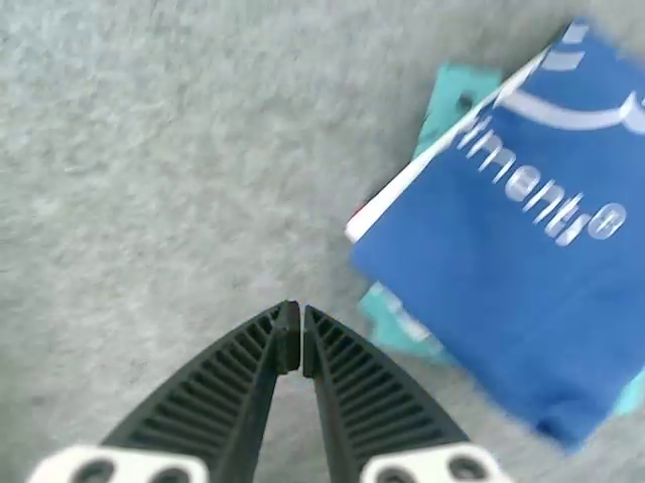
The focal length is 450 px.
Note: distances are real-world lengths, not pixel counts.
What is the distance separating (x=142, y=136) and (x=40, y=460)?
209 millimetres

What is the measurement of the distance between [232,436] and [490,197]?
0.18 metres

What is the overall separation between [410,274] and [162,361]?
0.537 ft

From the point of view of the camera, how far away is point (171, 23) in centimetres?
26.7

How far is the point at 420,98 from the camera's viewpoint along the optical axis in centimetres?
27.8

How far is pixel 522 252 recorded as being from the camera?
0.715ft

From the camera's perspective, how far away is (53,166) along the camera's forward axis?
0.27 metres

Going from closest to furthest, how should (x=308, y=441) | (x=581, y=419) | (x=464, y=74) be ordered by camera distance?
(x=581, y=419)
(x=464, y=74)
(x=308, y=441)

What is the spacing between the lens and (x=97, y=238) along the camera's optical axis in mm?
271

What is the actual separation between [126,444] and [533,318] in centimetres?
19.0

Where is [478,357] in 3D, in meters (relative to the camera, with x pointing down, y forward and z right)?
(0.056, 0.219, 0.070)

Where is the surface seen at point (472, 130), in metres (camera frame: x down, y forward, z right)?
(-0.055, 0.226, 0.069)

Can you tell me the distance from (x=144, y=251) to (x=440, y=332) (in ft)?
0.58

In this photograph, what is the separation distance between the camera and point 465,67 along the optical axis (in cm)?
27.7

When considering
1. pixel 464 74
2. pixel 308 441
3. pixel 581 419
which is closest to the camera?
pixel 581 419

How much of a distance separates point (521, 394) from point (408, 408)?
15.1cm

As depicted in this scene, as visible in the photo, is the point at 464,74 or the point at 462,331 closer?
the point at 462,331

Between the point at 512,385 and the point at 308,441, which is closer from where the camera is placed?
the point at 512,385

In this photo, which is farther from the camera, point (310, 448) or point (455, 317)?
point (310, 448)

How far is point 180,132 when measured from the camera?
0.27m

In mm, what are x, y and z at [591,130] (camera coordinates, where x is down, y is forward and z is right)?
(-54, 220, 124)

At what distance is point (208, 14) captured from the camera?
26.8 cm

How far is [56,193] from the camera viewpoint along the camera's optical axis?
268 mm
